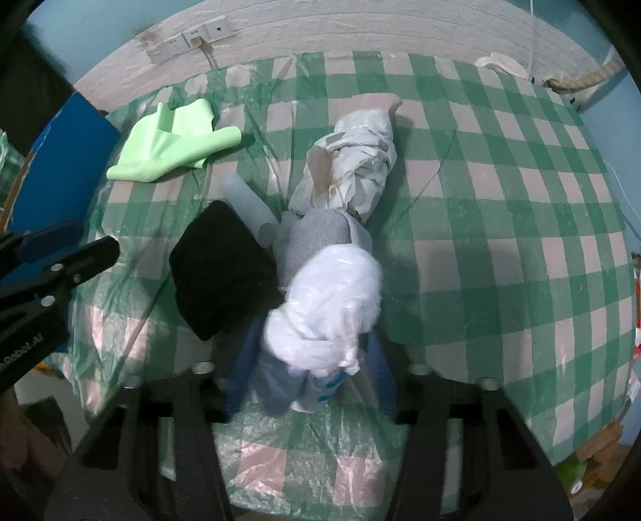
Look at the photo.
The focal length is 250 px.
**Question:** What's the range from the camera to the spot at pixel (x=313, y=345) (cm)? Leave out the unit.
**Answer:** 9.4

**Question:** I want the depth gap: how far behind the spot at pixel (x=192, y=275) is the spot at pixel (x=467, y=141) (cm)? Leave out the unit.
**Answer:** 4.0

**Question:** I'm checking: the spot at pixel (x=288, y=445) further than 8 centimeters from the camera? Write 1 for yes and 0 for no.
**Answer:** 1

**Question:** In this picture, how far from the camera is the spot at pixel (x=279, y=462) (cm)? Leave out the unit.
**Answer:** 11.4

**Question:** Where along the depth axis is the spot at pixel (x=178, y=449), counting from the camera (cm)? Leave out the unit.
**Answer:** 4.1

